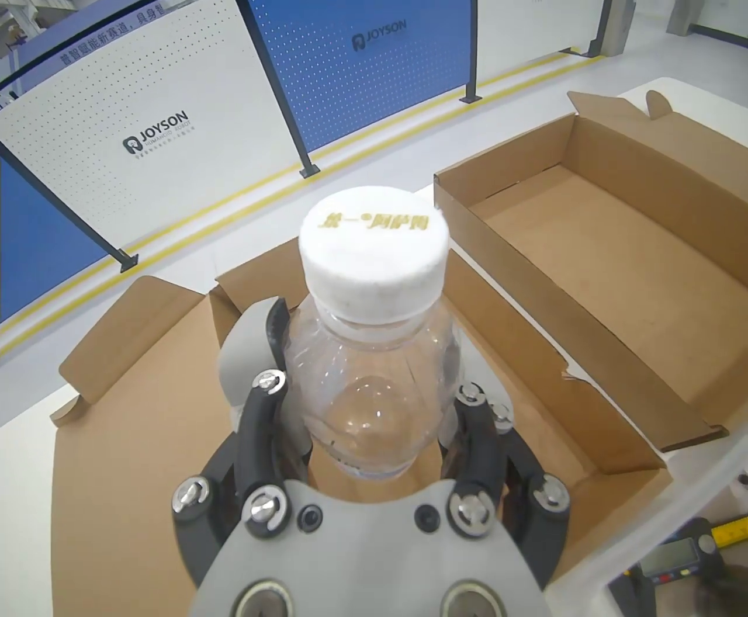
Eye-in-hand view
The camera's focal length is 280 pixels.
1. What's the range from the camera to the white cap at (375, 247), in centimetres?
6.6 centimetres from the camera.
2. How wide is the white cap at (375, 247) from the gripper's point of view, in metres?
Around 0.035 metres, I'd say.
